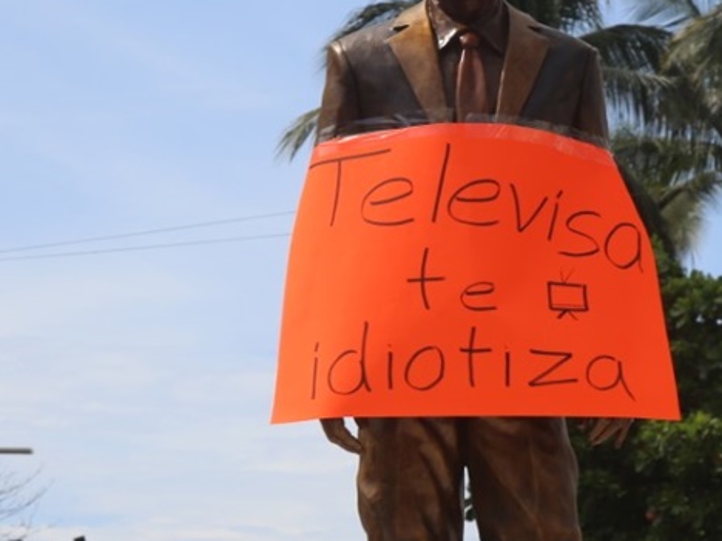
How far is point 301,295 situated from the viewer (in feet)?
22.1

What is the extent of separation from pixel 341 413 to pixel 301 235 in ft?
1.51

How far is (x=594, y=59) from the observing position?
23.1ft

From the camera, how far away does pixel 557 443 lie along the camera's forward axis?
6.74 m

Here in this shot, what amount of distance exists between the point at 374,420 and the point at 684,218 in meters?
40.8

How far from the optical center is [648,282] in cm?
679

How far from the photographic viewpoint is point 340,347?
261 inches

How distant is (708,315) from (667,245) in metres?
4.23

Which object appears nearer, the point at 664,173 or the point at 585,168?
the point at 585,168

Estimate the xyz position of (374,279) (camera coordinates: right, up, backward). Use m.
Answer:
(0.03, -0.02, -6.62)

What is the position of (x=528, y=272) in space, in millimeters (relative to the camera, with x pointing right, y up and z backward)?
(376, -3, -6613)

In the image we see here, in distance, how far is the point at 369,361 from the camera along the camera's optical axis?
6.58 m

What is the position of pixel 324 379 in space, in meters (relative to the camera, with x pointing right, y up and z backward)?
(-0.08, -0.25, -6.63)

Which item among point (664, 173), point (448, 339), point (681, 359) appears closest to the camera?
point (448, 339)

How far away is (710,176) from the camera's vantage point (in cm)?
4600

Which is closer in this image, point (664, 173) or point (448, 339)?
point (448, 339)

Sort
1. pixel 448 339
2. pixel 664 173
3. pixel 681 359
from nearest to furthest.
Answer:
pixel 448 339, pixel 681 359, pixel 664 173

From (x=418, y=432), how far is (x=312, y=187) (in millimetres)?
629

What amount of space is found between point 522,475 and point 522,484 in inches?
0.9

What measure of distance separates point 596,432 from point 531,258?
45 cm

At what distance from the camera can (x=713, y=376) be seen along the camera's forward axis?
118 feet

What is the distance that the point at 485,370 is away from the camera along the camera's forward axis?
6.55 meters
